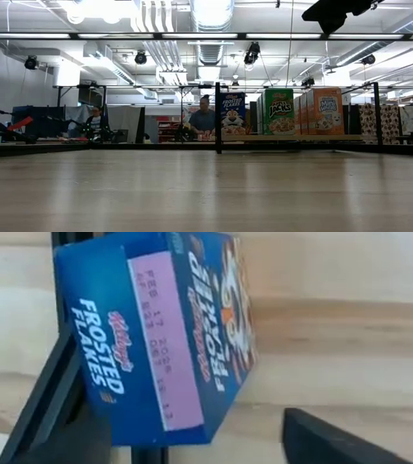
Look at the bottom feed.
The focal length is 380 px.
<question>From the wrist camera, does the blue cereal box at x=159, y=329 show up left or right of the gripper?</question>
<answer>left</answer>
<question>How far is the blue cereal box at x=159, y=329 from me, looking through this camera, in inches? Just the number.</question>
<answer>4.8</answer>
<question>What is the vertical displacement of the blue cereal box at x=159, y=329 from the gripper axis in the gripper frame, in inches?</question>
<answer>0.9 up</answer>
